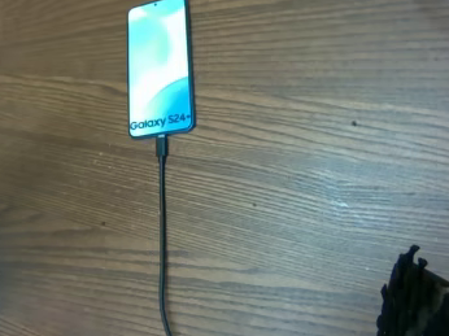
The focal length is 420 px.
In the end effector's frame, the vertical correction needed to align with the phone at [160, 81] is 73 millimeters down.
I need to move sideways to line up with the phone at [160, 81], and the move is 28 millimeters to the left.
